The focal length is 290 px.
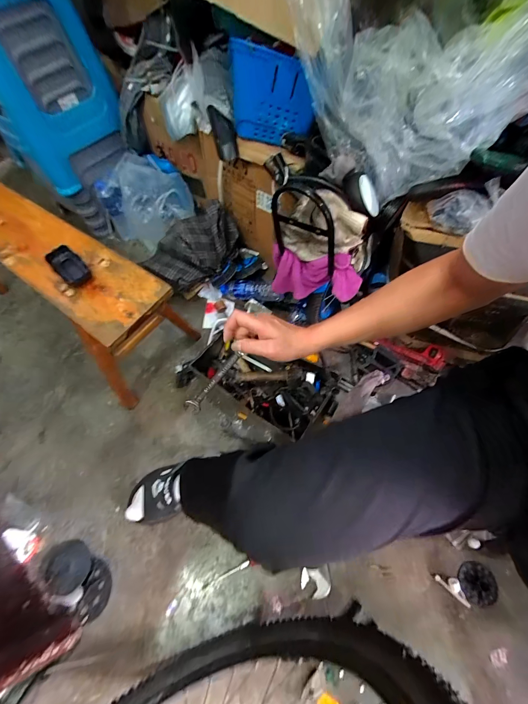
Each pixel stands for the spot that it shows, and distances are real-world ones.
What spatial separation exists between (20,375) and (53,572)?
1.977 ft

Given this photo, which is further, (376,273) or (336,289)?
(376,273)

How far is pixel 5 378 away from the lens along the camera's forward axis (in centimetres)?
92.9

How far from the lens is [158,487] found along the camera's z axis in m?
0.677

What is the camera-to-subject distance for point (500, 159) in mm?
495

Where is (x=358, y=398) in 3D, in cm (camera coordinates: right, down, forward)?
(26.1, 12.9, 79.3)

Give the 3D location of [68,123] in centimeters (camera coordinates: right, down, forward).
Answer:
(-61.3, -71.5, 89.9)

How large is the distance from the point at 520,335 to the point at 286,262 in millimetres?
592

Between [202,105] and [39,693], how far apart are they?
4.458 feet

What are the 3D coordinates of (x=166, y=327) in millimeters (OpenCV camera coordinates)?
(-315, -79, 924)

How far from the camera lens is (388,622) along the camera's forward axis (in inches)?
23.32

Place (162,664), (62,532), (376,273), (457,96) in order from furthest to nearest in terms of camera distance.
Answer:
(376,273), (62,532), (162,664), (457,96)

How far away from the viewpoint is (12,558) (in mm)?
668

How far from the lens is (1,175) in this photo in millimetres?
1491

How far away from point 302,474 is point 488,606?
2.156 ft

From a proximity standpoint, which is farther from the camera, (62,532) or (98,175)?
(98,175)

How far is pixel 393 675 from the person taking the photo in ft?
1.201

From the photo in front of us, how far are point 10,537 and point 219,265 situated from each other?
3.042 ft

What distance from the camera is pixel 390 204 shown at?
67.2 centimetres

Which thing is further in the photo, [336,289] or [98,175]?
[98,175]

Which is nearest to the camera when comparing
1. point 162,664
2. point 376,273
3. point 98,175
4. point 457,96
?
point 457,96

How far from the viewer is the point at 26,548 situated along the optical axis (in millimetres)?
694

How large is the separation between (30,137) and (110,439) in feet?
3.186
